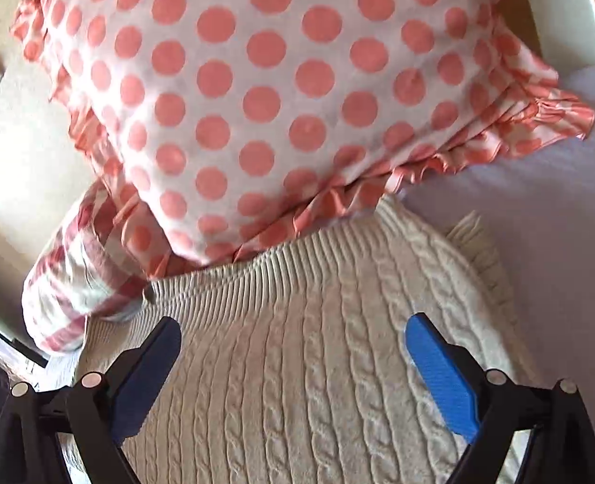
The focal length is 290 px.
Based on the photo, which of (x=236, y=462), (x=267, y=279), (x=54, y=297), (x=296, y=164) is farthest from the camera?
(x=54, y=297)

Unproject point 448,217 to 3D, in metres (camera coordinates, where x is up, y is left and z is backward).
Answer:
(0.018, -0.113, -0.198)

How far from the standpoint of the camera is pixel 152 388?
0.082 m

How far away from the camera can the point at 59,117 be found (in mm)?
286

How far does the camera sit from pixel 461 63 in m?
0.175

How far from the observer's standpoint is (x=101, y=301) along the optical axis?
1.006 feet

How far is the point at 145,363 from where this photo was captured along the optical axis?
0.268 feet

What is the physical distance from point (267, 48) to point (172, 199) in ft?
0.488

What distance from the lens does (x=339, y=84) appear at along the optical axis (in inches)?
7.35

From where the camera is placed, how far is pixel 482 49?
17.2 cm

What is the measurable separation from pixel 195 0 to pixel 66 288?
0.372 m

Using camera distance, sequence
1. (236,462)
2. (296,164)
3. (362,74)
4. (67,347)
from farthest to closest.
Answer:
1. (67,347)
2. (296,164)
3. (362,74)
4. (236,462)

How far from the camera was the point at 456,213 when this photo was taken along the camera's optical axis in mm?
195

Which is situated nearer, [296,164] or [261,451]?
[261,451]

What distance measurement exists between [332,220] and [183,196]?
13.4 centimetres

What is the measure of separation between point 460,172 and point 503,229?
7.2 cm

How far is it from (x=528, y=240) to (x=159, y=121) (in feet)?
0.933

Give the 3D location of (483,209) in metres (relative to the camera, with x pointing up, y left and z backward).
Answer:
(0.023, -0.138, -0.183)

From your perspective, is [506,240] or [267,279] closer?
[506,240]

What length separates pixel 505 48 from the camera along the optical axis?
191 mm

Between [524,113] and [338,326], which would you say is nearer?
[338,326]

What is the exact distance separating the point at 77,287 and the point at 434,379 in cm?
39.1

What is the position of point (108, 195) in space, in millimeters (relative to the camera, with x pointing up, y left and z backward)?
(55, 226, -293)
